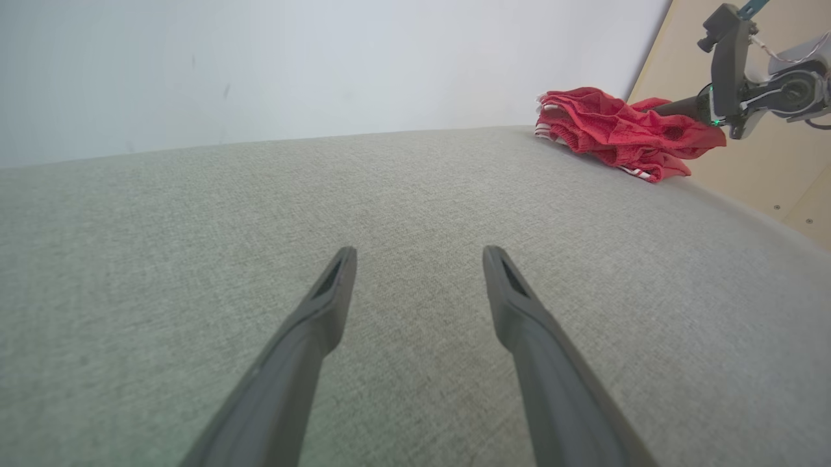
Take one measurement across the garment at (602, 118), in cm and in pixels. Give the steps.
Actual size: about 18.3 cm
Edge pixels: (543, 95), (698, 156)
Size in pixels = sqrt((698 - 543)^2 + (156 - 95)^2) = 167 px
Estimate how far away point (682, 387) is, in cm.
11.4
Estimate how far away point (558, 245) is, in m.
0.176
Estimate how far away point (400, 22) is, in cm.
47.1
